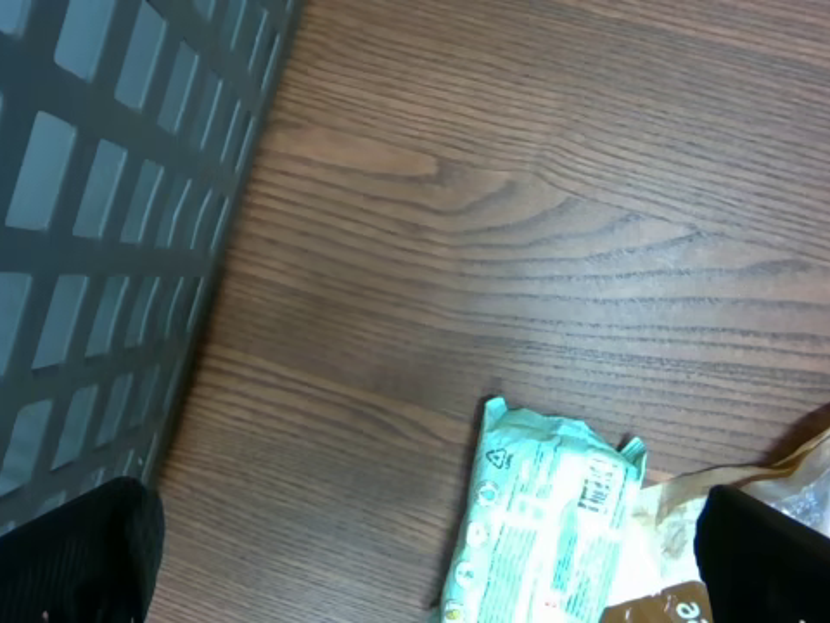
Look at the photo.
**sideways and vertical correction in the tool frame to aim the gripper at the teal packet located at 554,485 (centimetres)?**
6.2 to the right, then 11.2 down

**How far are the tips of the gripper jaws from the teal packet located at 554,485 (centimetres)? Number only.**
17.9

